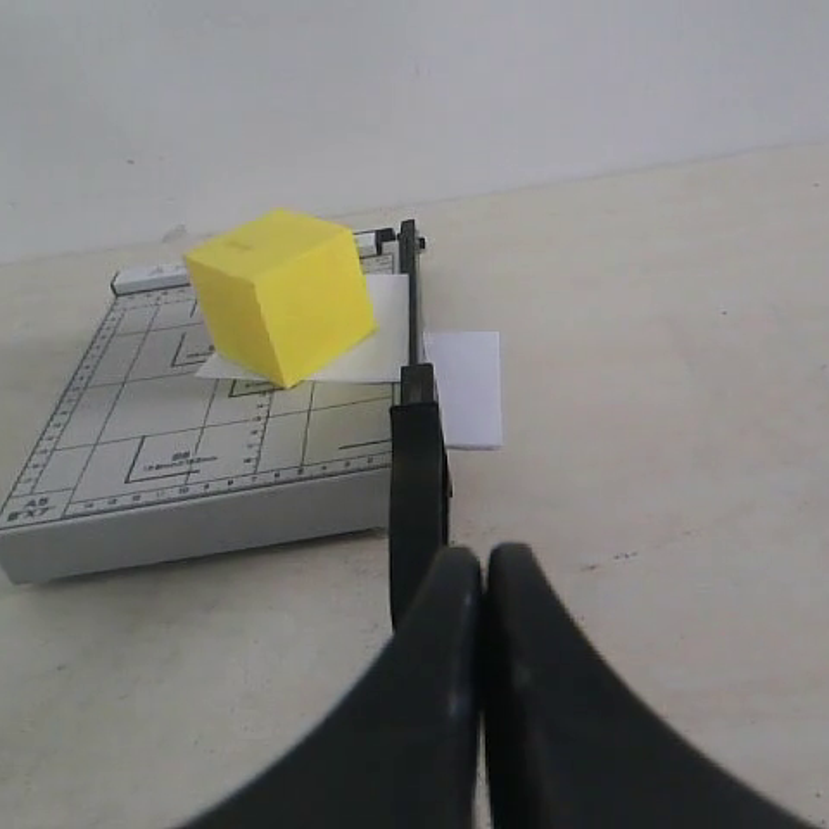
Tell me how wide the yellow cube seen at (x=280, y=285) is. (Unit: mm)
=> 82 millimeters
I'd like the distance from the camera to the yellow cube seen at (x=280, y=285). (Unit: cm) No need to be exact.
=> 39 centimeters
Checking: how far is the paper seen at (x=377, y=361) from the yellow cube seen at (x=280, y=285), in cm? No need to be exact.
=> 6 centimeters
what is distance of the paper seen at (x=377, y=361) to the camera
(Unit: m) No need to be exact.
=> 0.42 meters
